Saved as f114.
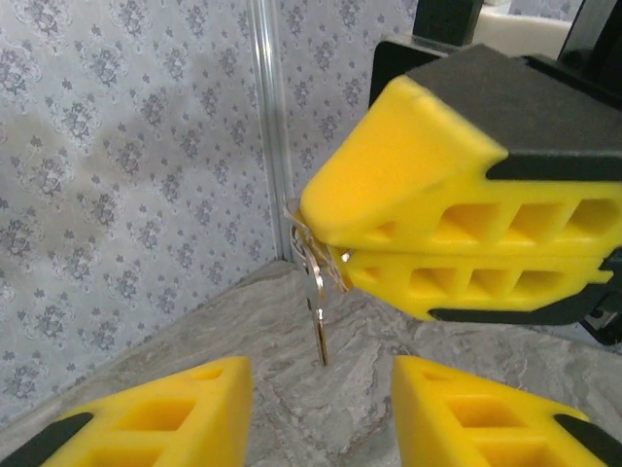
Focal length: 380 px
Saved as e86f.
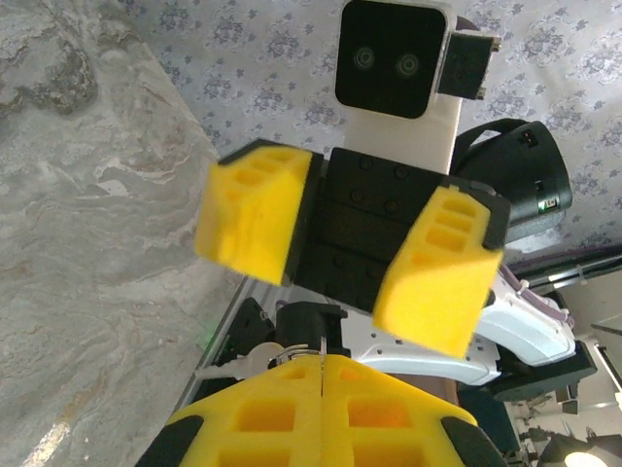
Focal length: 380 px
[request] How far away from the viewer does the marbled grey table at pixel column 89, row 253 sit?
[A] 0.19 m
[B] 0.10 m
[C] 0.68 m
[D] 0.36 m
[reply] D
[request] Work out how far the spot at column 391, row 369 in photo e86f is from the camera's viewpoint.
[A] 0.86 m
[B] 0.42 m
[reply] B
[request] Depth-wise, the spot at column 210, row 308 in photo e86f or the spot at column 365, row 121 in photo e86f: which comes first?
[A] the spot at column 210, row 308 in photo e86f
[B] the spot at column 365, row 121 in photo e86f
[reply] B
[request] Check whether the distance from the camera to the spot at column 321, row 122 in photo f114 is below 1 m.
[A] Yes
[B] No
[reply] A
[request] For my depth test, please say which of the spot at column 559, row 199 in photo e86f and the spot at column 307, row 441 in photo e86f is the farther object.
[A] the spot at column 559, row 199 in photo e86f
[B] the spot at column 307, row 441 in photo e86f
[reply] A
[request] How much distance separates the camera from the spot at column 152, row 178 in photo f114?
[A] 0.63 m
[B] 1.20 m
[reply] A
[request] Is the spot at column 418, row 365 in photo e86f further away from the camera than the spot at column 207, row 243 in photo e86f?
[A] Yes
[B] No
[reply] A
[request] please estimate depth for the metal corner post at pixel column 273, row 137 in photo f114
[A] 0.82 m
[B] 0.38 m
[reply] A
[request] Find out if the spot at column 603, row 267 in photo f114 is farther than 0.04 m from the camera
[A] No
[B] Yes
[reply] B
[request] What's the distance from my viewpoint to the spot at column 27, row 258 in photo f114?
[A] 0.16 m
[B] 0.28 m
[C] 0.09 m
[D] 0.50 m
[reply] D
